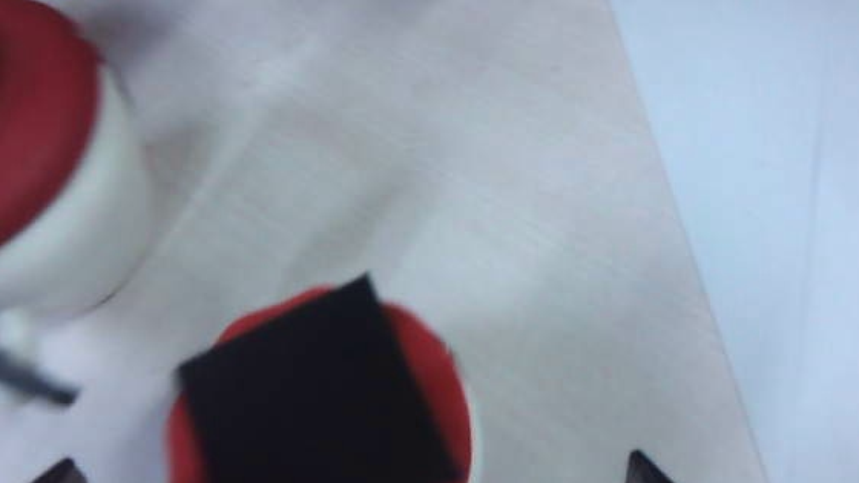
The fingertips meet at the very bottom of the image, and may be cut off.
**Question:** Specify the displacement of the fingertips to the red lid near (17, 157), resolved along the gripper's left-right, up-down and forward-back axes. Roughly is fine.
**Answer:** left 65 mm, up 22 mm, forward 46 mm

